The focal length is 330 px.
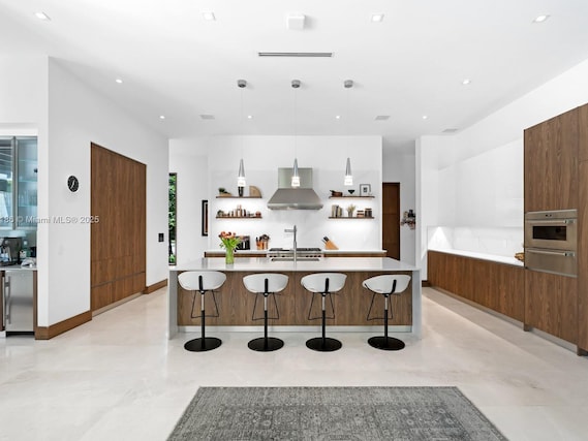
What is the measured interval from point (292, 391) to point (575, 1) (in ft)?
12.9

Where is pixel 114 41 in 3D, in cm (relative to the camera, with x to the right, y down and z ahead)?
(-183, -182, 335)

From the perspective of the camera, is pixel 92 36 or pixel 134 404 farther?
pixel 92 36

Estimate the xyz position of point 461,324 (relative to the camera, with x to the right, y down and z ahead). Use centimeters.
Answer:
(223, 139, 432)

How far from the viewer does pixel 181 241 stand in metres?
8.58

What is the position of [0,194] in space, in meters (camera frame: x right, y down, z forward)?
(-3.53, -0.31, 3.98)

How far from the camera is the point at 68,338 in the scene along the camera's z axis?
151 inches

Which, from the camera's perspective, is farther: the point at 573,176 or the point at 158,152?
the point at 158,152

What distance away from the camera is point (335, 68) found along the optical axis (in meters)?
3.85

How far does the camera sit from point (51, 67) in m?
3.82

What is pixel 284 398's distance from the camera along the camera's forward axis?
2519 mm

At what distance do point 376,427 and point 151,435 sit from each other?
1462mm

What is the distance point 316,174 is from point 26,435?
18.5ft

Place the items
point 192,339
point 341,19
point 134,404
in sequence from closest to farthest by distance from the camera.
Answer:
point 134,404
point 341,19
point 192,339

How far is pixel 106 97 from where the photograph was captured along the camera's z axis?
487cm

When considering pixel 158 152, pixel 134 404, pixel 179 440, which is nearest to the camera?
pixel 179 440

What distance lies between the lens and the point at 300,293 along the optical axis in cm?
403

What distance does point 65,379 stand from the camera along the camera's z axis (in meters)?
2.84

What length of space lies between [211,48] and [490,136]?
4.65 meters

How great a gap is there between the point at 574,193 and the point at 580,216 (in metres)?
0.24

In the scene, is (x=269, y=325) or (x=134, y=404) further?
(x=269, y=325)

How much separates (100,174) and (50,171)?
106cm

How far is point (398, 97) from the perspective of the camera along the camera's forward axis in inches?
186
